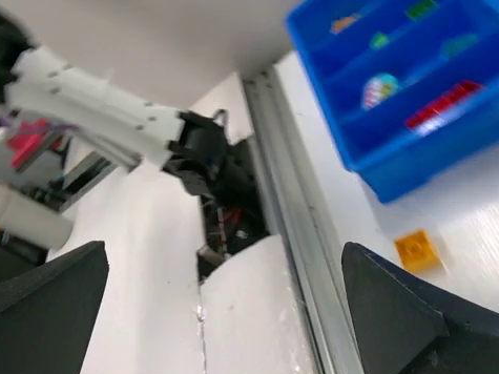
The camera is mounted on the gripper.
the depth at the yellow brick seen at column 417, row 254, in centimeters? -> 38.8 centimeters
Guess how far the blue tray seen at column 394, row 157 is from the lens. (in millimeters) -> 392 millimeters
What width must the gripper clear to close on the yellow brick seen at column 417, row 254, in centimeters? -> 3.2 centimeters
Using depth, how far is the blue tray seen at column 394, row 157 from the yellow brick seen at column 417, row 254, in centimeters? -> 9.5 centimeters
